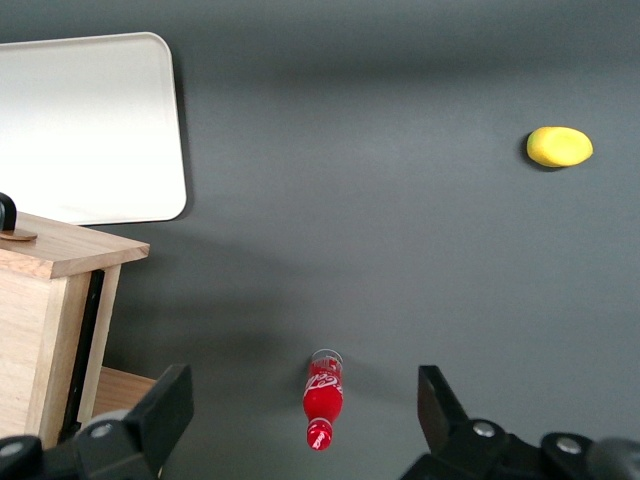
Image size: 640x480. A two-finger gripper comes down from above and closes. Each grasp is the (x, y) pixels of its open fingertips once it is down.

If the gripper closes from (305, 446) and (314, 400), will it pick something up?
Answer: Yes

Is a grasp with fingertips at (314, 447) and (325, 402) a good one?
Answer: Yes

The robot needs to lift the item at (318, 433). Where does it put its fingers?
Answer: [[294, 420], [347, 430]]

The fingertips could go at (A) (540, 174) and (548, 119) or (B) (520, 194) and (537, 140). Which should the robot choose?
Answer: A

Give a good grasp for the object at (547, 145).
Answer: [[549, 173], [559, 123]]

